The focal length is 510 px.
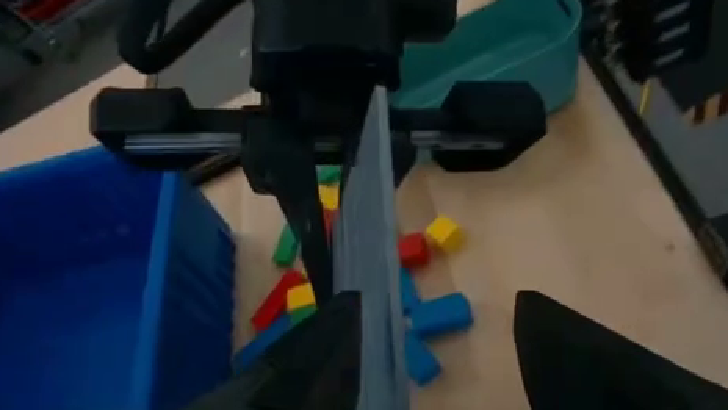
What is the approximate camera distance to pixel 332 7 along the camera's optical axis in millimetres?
182

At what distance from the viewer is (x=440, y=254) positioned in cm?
60.8

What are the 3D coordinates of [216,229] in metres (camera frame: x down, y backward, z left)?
(0.034, -0.713, 0.203)

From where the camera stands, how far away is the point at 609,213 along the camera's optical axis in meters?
0.539

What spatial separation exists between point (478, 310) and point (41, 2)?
3918mm

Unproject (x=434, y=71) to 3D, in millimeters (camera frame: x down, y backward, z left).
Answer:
(-191, -728, -102)

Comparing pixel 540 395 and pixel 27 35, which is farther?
pixel 27 35

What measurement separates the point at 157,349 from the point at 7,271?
0.495 metres

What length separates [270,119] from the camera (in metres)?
0.217

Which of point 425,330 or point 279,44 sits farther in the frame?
point 425,330

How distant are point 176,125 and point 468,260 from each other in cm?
43.1

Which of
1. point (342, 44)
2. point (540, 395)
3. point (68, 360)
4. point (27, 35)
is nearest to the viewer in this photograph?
point (540, 395)

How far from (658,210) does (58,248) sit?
81.9 cm

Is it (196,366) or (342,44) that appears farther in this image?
(196,366)

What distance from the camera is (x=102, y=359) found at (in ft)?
2.326

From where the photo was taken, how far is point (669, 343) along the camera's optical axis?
0.447m

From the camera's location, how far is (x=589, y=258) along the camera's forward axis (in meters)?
0.523

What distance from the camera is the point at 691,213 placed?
496mm

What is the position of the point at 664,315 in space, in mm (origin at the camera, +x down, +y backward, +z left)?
(105, -460, -287)

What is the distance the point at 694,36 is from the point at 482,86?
2.441ft

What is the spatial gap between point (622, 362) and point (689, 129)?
154.1 cm

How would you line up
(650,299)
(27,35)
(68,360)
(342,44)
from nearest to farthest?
(342,44)
(650,299)
(68,360)
(27,35)

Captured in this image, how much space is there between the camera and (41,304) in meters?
0.797
